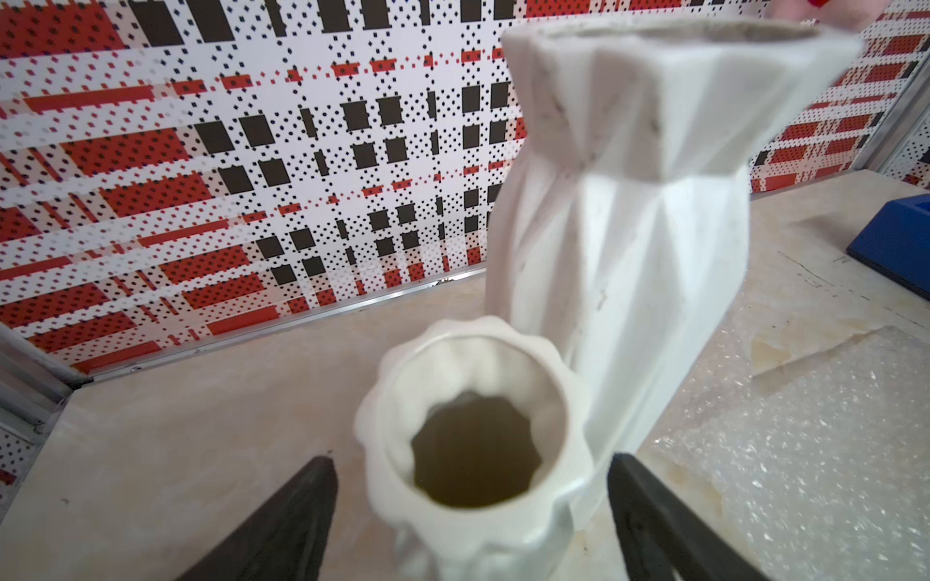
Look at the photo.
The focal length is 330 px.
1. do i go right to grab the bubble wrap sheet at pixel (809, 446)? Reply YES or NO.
YES
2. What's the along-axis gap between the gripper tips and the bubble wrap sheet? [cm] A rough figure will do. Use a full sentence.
For the fingertips to be even with the bubble wrap sheet, the arm must advance 10 cm.
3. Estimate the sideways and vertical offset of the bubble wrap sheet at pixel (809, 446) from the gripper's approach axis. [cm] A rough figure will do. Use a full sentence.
The alignment correction needed for the bubble wrap sheet at pixel (809, 446) in the gripper's frame is 25 cm to the right and 12 cm down.
